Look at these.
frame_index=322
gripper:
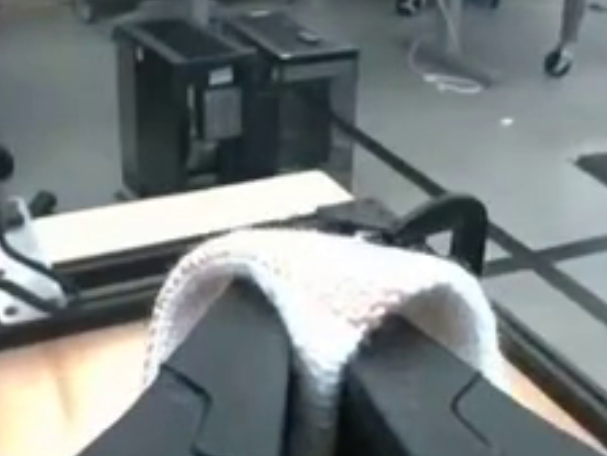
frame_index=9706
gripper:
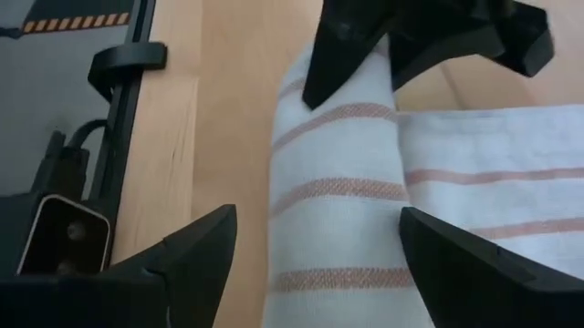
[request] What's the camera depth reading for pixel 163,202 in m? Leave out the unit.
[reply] 0.17
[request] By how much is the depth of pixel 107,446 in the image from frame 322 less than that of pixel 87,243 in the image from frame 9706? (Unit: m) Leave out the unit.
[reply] 0.08
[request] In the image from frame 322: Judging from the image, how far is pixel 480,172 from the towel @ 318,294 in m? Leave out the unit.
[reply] 2.85
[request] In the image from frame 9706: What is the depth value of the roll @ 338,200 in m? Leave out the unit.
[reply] 0.11
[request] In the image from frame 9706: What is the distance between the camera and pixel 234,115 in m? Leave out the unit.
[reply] 0.20
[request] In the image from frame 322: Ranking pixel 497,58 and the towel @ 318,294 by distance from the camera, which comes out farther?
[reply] pixel 497,58
